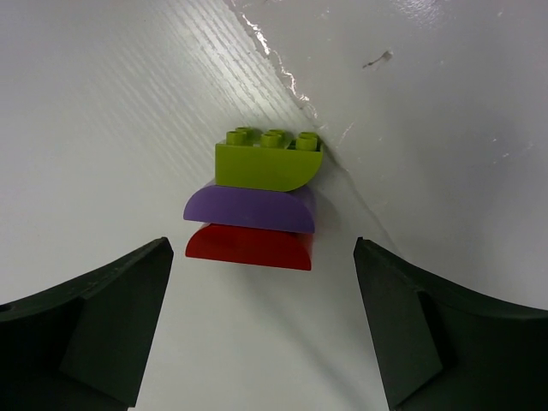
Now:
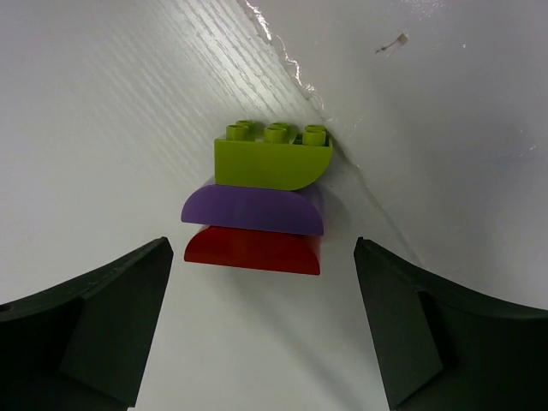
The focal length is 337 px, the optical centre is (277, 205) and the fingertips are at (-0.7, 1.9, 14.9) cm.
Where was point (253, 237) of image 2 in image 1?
[250, 234]
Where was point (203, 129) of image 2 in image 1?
[205, 135]
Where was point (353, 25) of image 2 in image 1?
[343, 42]
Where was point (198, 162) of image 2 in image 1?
[199, 165]
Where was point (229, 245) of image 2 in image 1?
[229, 241]
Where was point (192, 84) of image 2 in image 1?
[195, 93]
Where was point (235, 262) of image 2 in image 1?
[234, 258]
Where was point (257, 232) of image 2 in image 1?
[254, 230]
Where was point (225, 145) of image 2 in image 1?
[225, 149]
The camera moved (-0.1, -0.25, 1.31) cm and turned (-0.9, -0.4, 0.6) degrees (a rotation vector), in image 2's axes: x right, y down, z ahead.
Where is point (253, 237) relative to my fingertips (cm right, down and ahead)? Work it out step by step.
Same point in image 1: (250, 234)
Lens distortion: small
Corrected for the turn = (250, 234) rotated by (0.9, 0.4, -0.6) degrees = (253, 229)
Disparity in y = 229 - 237 = -8 px, too small to triangulate
Depth by eye ≈ 14.8 cm
Right of the camera = (x - centre x) · depth / focal length = (253 - 277) · 14.8 / 337 = -1.1 cm
Down from the camera = (y - centre y) · depth / focal length = (237 - 205) · 14.8 / 337 = 1.4 cm
From the fingertips = (right, down, depth) - fingertips = (-1.1, 1.4, 14.8) - (-0.7, 1.9, 14.9) = (-0.4, -0.5, -0.1) cm
Would the fingertips close on that exact spot? yes
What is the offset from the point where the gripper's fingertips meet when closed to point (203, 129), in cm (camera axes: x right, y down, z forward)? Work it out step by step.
Same point in image 1: (205, 135)
Lens distortion: small
Corrected for the turn = (205, 135) rotated by (0.9, 0.4, -0.6) degrees = (206, 130)
Disparity in x = 206 - 203 = 3 px, too small to triangulate
Depth by eye ≈ 16.5 cm
Right of the camera = (x - centre x) · depth / focal length = (203 - 277) · 16.5 / 337 = -3.6 cm
Down from the camera = (y - centre y) · depth / focal length = (129 - 205) · 16.5 / 337 = -3.7 cm
From the fingertips = (right, down, depth) - fingertips = (-3.6, -3.7, 16.5) - (-0.7, 1.9, 14.9) = (-2.9, -5.6, 1.6) cm
Would the fingertips close on that exact spot? no
